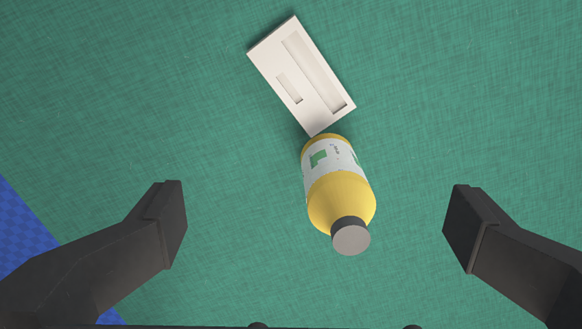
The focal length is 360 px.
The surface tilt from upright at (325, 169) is 0°.
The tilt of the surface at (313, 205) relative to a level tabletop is 60°.
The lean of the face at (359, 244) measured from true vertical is 90°.
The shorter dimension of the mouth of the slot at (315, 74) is 0.7 inches.
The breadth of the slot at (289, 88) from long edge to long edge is 0.3 inches.
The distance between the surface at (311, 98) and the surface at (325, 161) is 2.7 inches.
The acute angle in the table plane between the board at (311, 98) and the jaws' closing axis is 53°.
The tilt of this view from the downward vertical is 27°.
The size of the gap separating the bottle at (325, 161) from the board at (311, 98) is 0.3 inches.
